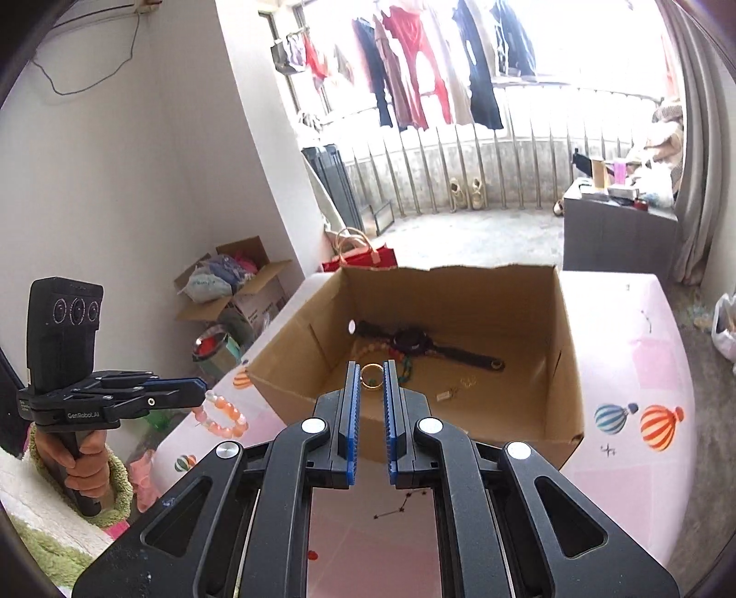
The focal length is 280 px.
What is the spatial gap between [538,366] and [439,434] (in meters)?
0.276

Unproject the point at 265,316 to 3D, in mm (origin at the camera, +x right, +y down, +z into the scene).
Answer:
(-480, 61, 1164)

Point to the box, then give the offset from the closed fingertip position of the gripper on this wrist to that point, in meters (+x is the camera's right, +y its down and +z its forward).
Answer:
(506,410), offset (0.135, 0.076, 0.129)

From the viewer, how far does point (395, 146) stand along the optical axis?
78.33 inches

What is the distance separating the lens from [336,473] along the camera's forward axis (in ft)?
0.212

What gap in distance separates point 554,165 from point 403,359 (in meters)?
2.094

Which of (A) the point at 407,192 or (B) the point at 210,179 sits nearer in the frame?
(B) the point at 210,179

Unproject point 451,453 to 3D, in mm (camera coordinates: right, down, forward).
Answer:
(20, 40, 65)

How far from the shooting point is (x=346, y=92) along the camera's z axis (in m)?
1.642

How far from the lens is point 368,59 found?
3.849 ft

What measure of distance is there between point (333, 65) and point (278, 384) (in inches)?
77.63

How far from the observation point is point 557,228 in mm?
1530

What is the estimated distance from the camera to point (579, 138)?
4.560 ft

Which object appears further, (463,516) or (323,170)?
(323,170)

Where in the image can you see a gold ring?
[371, 375]

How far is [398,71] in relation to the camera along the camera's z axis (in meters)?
1.203

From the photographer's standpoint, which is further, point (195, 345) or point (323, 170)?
point (323, 170)

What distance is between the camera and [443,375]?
0.322 meters

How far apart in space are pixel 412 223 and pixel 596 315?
1938mm
